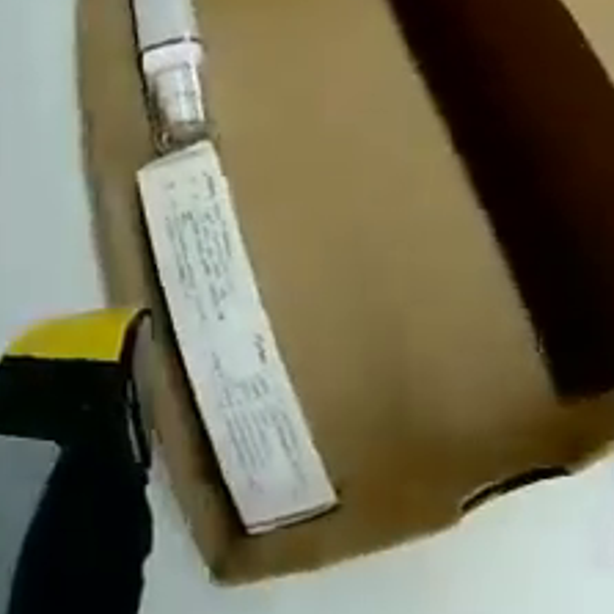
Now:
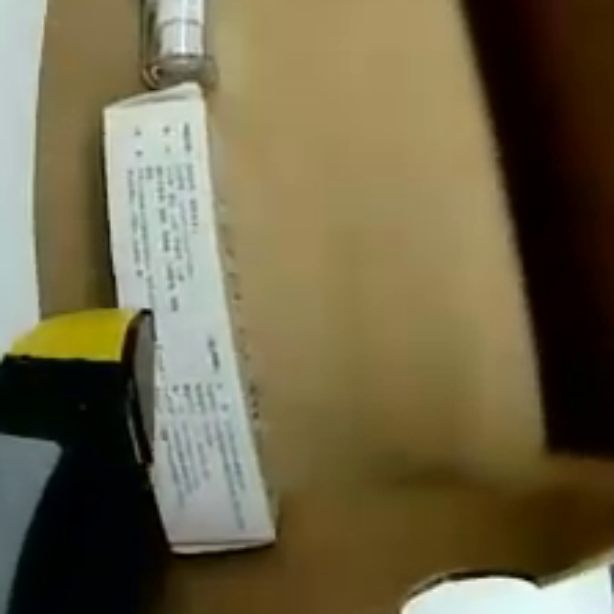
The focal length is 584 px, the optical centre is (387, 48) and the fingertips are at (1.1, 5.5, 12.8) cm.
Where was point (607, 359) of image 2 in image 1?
[590, 298]
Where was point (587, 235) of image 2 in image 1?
[553, 213]
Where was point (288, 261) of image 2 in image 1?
[302, 273]
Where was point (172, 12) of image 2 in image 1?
[171, 88]
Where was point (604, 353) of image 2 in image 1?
[585, 292]
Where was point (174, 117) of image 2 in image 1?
[196, 170]
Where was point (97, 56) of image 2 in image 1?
[122, 128]
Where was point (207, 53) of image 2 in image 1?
[207, 117]
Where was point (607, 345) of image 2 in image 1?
[588, 286]
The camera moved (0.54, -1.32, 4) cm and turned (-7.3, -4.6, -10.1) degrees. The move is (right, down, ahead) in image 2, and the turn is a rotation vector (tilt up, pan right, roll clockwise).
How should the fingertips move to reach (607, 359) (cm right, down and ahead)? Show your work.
Same point in image 1: (590, 298)
Lens distortion: too large to triangulate
Depth ≈ 15.7 cm
Right of the camera ≈ 7.0 cm
Down from the camera ≈ 9.9 cm
From the fingertips = (right, down, depth) - fingertips = (7.0, 9.9, 15.7) - (1.1, 5.5, 12.8) = (5.9, 4.4, 2.9) cm
If I closed now, would that point be between the fingertips? no
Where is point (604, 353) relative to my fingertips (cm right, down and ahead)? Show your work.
Same point in image 1: (585, 292)
Lens distortion: too large to triangulate
Depth ≈ 15.8 cm
Right of the camera ≈ 6.9 cm
Down from the camera ≈ 9.7 cm
From the fingertips = (right, down, depth) - fingertips = (6.9, 9.7, 15.8) - (1.1, 5.5, 12.8) = (5.8, 4.2, 3.0) cm
If I closed now, would that point be between the fingertips? no
